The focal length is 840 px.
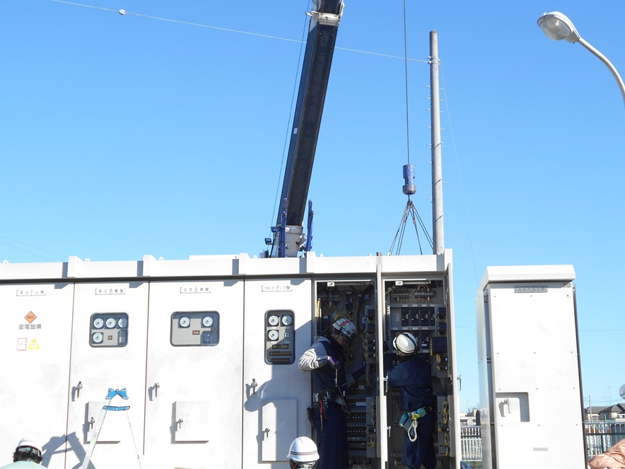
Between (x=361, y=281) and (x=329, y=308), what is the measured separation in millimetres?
875

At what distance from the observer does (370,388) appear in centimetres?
1202

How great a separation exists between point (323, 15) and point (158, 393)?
25.3 ft

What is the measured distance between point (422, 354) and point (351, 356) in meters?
1.07

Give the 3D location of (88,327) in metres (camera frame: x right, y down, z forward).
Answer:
(-3.18, 1.31, 12.00)

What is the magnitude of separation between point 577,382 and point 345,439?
312 centimetres

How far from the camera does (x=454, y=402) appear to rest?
10.7m

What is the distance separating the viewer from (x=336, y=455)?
434 inches

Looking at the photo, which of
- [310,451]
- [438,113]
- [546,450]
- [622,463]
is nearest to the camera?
[310,451]

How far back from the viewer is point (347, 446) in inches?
446

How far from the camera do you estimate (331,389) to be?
1129 centimetres

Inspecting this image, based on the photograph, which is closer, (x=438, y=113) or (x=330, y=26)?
(x=330, y=26)

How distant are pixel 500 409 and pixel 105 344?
216 inches

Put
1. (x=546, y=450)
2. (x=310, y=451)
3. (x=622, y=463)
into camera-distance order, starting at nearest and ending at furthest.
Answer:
(x=310, y=451) < (x=546, y=450) < (x=622, y=463)

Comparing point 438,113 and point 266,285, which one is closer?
point 266,285

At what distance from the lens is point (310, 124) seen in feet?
55.2

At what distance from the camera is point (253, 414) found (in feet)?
37.7

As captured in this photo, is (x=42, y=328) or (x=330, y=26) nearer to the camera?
(x=42, y=328)

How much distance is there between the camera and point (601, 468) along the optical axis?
13.3m

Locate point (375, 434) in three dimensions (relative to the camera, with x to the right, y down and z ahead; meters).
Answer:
(0.85, 2.71, 11.39)

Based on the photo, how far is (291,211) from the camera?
18.8 meters

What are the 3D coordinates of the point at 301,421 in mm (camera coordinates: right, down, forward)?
(-147, 2527, 11372)

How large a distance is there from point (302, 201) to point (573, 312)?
853 centimetres
